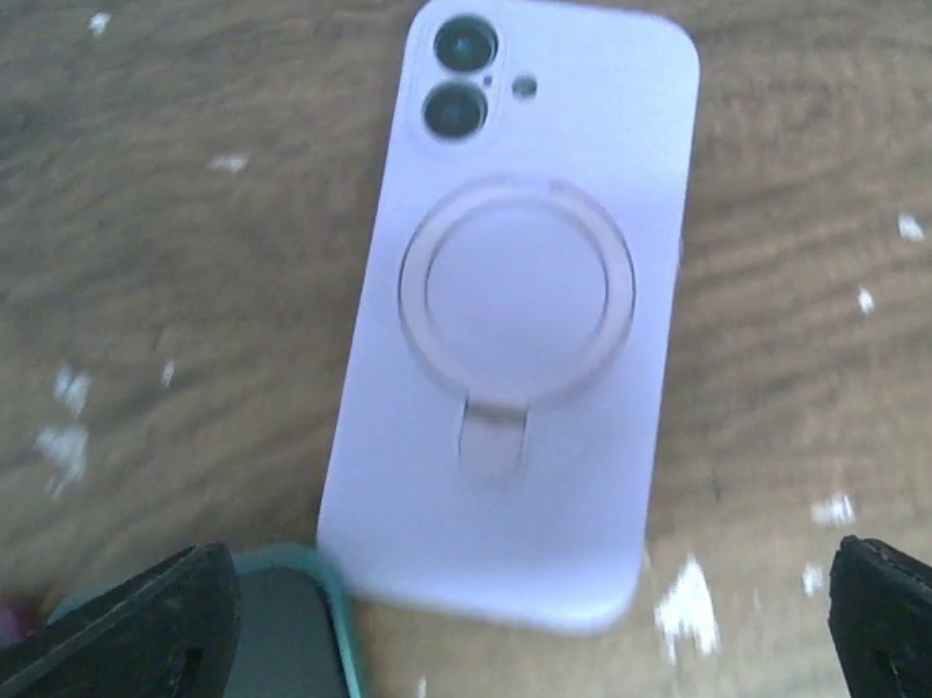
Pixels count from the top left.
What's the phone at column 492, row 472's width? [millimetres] Somewhere near 74 millimetres.
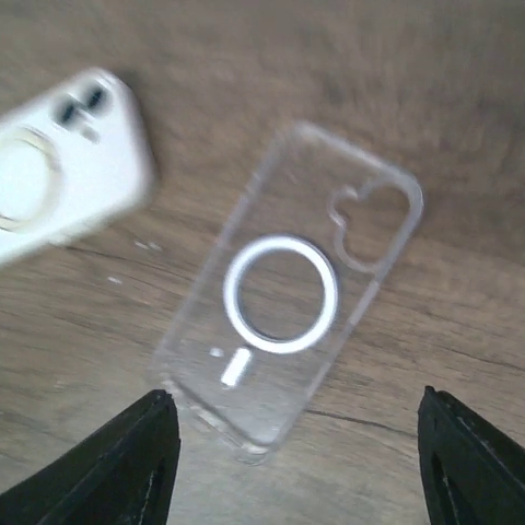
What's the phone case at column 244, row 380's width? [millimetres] Somewhere near 79 millimetres.
